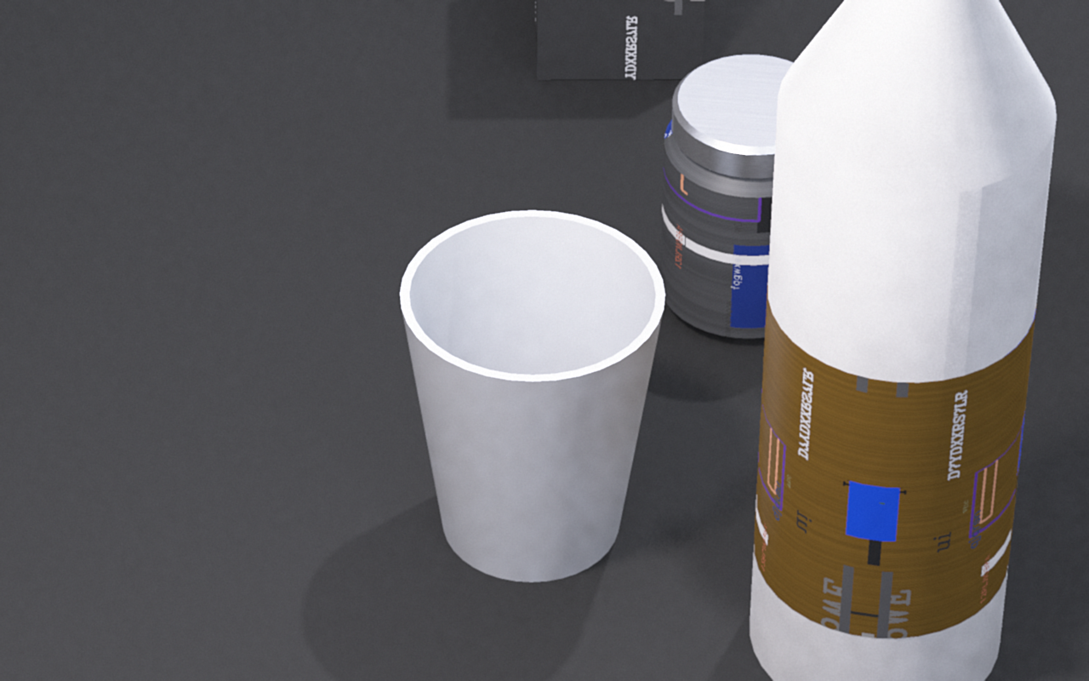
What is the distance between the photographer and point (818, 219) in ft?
4.399

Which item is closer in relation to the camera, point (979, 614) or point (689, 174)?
point (979, 614)

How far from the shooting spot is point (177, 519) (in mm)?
1543

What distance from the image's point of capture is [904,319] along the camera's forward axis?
1.351 metres

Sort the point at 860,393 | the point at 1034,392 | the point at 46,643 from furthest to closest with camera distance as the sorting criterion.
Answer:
1. the point at 1034,392
2. the point at 46,643
3. the point at 860,393

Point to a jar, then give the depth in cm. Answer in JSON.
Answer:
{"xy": [721, 194], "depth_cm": 157.0}

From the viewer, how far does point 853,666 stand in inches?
57.23

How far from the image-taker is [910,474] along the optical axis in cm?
139.4

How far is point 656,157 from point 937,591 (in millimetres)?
327

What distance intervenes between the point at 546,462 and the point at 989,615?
161 mm

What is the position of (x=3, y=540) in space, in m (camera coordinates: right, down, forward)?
(-0.194, 0.072, 1.534)

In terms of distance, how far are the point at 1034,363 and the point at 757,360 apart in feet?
0.342

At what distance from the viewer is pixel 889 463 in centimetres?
139.1

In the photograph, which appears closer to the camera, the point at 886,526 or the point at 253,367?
the point at 886,526

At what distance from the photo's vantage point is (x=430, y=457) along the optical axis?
151.1 centimetres

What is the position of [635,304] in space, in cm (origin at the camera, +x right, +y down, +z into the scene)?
(3.2, -1.3, 149.9)

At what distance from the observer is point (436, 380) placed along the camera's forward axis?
1.462 metres

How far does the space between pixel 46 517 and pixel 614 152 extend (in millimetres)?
299
